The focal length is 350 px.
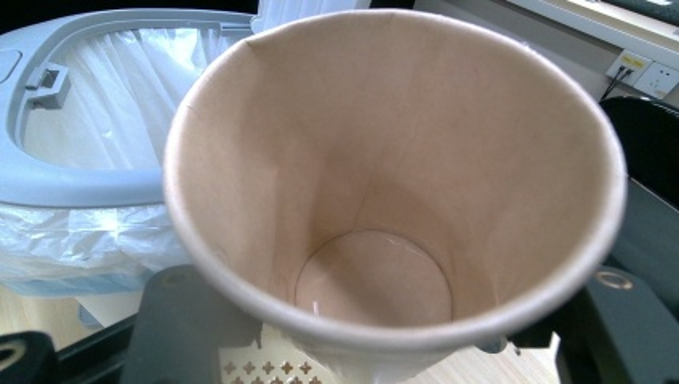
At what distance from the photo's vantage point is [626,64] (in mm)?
1145

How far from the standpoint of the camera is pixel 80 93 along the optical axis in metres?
0.230

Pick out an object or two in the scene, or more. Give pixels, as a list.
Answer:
- cup (385, 160)

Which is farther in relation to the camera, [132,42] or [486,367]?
[486,367]

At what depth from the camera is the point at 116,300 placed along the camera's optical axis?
205 mm

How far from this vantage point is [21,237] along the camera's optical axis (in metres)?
0.137

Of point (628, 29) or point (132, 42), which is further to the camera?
point (628, 29)

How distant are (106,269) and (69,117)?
0.439 feet

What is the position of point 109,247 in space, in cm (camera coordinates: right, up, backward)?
(-9.4, -2.3, -14.2)

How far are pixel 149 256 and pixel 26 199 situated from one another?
0.159 feet

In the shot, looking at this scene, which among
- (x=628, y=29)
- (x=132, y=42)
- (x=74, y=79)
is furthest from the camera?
(x=628, y=29)

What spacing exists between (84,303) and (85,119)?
12.3 centimetres

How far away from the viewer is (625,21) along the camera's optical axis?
1140 mm

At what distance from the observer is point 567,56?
1291 mm

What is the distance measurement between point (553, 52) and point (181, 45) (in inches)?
58.06

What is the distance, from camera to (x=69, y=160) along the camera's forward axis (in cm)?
23.0

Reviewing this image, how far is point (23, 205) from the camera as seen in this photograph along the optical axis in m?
0.132

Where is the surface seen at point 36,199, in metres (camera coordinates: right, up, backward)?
(-0.116, -0.003, -0.132)
